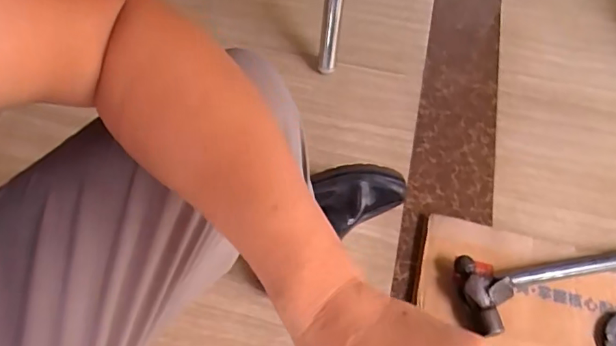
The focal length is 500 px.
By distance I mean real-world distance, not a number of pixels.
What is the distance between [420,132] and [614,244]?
14.99 inches

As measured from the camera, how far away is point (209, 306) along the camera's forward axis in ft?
2.563

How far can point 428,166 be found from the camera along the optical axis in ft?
3.073

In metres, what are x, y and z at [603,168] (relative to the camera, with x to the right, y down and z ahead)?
(0.550, -0.010, 0.950)

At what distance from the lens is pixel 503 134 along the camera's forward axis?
100.2 cm

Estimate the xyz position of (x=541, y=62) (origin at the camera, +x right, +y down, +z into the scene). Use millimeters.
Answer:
(501, -239, 1085)

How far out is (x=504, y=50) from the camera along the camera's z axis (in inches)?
43.57

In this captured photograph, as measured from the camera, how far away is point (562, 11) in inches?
48.09

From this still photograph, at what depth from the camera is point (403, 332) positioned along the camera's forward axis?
239 millimetres

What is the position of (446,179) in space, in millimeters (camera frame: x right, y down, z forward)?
(254, 11, 926)

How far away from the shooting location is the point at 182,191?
1.002ft

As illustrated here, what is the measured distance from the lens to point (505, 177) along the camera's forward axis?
36.70 inches

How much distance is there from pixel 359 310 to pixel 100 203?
0.218 meters

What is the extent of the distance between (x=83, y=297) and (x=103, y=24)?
0.215 metres

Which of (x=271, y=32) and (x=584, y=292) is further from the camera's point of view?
(x=271, y=32)

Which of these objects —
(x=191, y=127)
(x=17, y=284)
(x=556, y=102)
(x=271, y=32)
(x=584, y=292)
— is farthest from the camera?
(x=271, y=32)

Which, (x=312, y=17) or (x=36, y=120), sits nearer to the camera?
(x=36, y=120)

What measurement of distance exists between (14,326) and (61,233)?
8.1cm

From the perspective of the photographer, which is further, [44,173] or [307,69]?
[307,69]

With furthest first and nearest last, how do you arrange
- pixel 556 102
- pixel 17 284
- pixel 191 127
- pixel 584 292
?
pixel 556 102, pixel 584 292, pixel 17 284, pixel 191 127

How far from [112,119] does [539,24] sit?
3.664 feet

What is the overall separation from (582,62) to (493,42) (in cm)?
18.9

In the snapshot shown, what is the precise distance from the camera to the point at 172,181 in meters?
0.305
